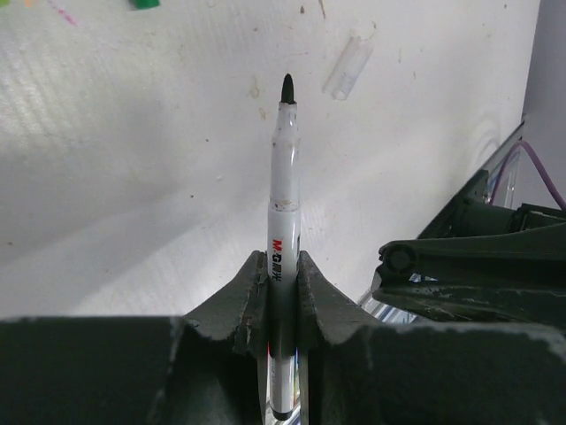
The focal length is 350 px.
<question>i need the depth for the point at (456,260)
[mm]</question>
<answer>119 millimeters</answer>
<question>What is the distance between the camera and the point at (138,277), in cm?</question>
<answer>15.5 centimeters</answer>
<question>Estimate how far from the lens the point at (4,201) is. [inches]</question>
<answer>4.5 inches</answer>
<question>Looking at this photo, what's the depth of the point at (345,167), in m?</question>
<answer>0.247 meters</answer>
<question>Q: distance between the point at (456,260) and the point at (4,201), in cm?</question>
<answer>15.4 centimeters</answer>
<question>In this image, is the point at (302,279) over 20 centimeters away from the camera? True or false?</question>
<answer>False</answer>
